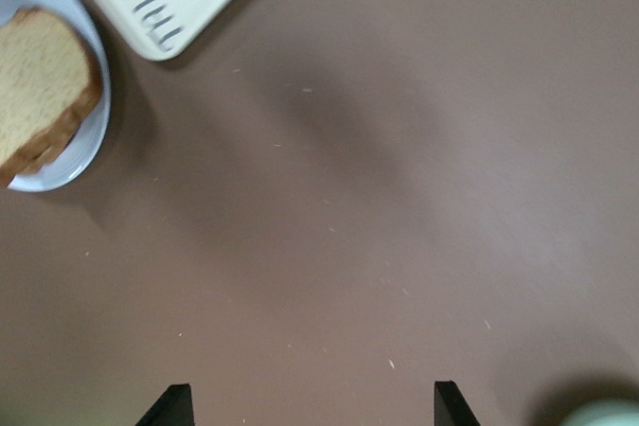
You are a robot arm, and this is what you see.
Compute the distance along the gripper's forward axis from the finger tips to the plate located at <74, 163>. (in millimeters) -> 265 mm
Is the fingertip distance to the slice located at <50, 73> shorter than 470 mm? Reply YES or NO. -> YES
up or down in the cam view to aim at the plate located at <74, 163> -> Up
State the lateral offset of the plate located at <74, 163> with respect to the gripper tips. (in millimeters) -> Left by 257 mm
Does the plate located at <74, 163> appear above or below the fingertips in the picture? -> Above
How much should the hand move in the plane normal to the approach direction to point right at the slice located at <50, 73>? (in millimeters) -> Left by 242 mm / up by 181 mm
